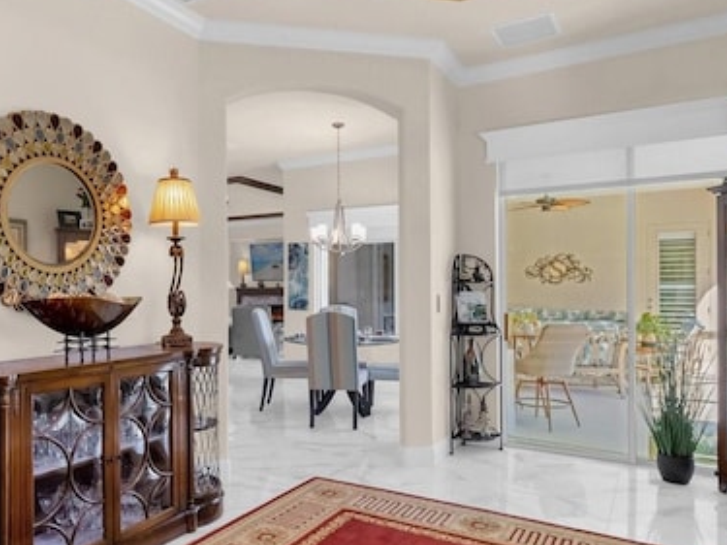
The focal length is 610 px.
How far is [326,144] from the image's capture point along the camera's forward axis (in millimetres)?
7640

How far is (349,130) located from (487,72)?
2.37 metres

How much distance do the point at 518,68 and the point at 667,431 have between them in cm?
272

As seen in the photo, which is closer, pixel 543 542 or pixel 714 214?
pixel 543 542

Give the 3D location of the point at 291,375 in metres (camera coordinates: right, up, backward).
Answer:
(-0.74, -1.04, -6.09)

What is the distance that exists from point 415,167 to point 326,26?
3.72 feet

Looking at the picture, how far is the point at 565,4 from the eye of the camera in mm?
3894

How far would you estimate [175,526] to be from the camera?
9.62ft

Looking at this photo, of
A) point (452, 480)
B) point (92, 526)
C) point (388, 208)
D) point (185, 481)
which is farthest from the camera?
point (388, 208)

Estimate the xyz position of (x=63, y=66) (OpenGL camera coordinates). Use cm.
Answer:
(-148, 101, -289)

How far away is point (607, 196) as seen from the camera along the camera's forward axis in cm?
472

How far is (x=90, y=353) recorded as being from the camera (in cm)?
273

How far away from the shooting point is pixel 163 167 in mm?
3519

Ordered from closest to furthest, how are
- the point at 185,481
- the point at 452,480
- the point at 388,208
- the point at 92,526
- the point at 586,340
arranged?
the point at 92,526, the point at 185,481, the point at 452,480, the point at 586,340, the point at 388,208

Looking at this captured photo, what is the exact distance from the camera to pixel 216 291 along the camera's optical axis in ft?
12.7

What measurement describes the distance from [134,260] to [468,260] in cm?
270

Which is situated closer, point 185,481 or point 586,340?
point 185,481

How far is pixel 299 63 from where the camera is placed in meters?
4.12

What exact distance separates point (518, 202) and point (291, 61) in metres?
2.09

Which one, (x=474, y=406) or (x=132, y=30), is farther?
(x=474, y=406)

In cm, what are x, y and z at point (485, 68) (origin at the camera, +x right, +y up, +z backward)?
(90, 154, -486)

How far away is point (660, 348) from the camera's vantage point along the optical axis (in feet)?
14.9

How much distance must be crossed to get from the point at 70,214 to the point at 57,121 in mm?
447
